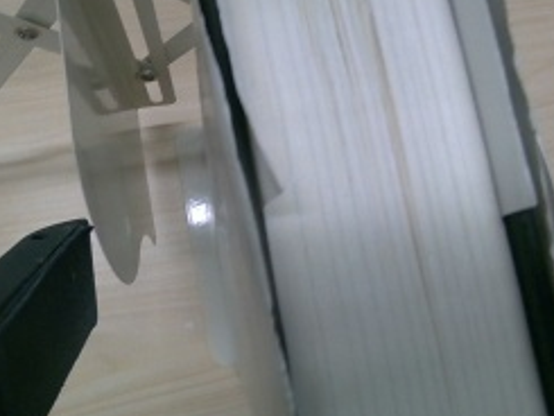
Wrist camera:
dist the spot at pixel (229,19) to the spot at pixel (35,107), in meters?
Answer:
approx. 0.247 metres
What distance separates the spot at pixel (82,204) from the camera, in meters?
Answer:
approx. 0.271 metres
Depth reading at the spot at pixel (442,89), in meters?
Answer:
approx. 0.078 metres
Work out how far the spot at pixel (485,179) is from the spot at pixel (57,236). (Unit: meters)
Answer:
approx. 0.072 metres
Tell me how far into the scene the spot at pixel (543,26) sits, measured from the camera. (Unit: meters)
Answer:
approx. 0.334 metres
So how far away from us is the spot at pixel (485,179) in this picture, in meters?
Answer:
approx. 0.076 metres
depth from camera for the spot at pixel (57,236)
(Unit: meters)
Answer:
approx. 0.086 metres
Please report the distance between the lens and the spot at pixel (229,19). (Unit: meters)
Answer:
approx. 0.076 metres
